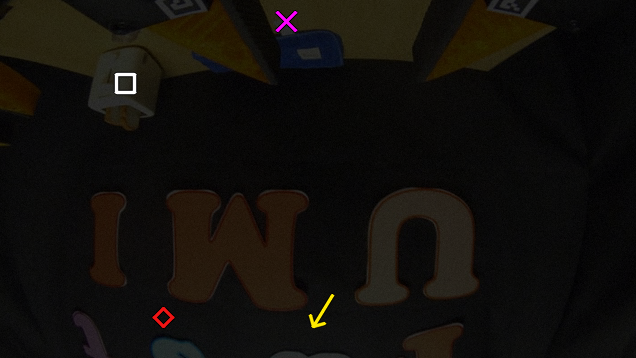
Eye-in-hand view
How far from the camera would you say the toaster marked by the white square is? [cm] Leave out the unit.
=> 47.1
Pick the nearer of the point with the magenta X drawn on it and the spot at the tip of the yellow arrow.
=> point with the magenta X drawn on it
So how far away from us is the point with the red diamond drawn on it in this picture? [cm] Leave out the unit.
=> 61.7
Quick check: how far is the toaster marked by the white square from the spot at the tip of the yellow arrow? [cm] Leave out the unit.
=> 76.0
